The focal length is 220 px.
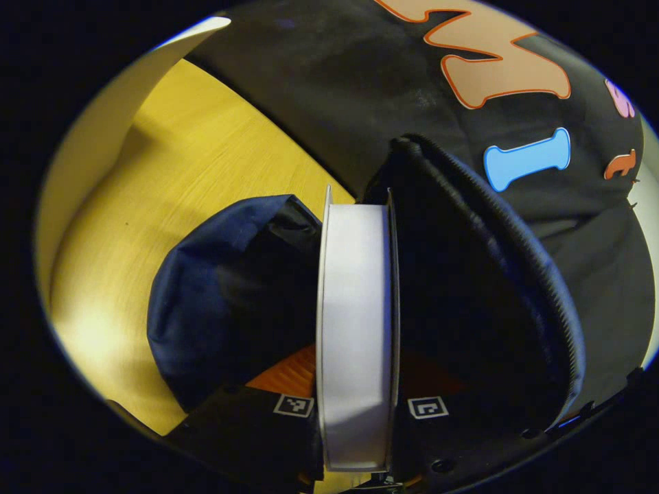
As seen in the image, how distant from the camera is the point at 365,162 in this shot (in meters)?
0.429

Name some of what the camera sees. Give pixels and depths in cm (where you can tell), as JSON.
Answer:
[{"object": "book", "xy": [357, 322], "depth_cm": 9.6}, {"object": "wooden counter", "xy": [195, 158]}]

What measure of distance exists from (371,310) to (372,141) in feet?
1.281

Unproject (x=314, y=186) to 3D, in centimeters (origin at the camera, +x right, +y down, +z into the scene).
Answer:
(-3.1, -13.4, 41.5)

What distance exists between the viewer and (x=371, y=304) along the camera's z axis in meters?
0.099

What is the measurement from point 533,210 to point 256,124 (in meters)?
0.635

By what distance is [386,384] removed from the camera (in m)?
0.081

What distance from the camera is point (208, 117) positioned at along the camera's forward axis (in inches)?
9.38

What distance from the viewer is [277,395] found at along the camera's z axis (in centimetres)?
6.9

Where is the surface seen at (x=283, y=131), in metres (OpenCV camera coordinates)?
(-0.101, -0.265, 0.385)

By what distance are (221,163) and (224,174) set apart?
20 mm

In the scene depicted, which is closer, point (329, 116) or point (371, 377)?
point (371, 377)

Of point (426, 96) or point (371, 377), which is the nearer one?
point (371, 377)

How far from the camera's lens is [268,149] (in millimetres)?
338

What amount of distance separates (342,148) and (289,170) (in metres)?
0.127

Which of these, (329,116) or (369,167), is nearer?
(329,116)

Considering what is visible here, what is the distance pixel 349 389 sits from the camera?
0.269 ft

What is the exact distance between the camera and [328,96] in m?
0.295
